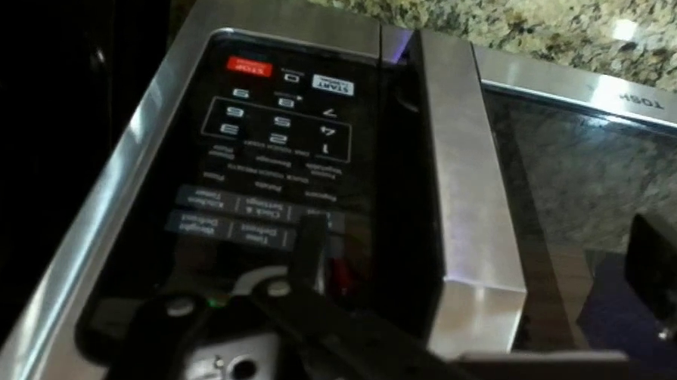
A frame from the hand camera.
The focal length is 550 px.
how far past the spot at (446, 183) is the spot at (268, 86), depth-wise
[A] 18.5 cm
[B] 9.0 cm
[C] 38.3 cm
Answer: [B] 9.0 cm
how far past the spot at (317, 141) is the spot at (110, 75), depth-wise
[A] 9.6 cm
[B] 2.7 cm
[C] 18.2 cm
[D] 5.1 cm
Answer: [A] 9.6 cm
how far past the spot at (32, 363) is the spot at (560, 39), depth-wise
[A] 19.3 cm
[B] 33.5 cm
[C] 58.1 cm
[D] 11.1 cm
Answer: [A] 19.3 cm
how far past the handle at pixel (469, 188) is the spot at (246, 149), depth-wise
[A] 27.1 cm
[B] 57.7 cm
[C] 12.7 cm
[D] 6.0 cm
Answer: [D] 6.0 cm
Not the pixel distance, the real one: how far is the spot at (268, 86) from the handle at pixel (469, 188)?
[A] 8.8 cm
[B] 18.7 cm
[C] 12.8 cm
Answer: [C] 12.8 cm
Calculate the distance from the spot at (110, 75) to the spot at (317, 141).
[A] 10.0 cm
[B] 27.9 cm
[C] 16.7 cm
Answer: [C] 16.7 cm
